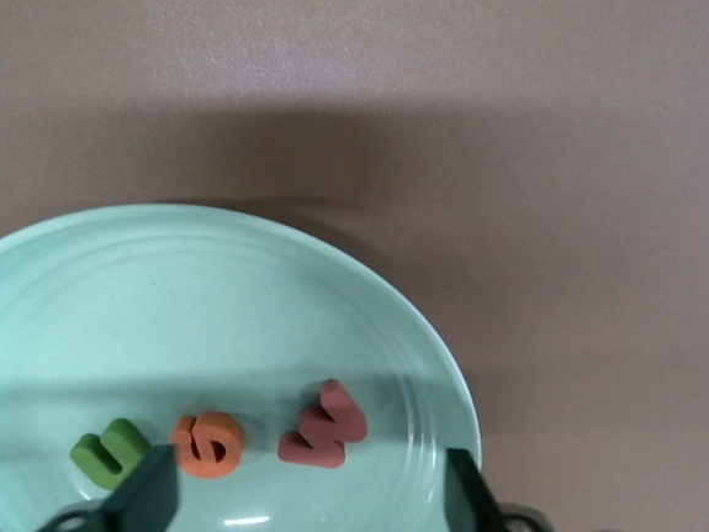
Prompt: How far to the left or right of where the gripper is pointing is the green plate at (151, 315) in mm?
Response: Should be 56 mm to the left.

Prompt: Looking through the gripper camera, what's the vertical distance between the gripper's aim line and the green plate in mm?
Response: Looks like 50 mm up.

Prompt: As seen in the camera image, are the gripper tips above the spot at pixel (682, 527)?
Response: Yes.

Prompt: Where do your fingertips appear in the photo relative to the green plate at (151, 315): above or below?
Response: The fingertips appear below the green plate at (151, 315) in the photo.

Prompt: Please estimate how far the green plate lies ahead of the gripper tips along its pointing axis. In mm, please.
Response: Looks like 5 mm.

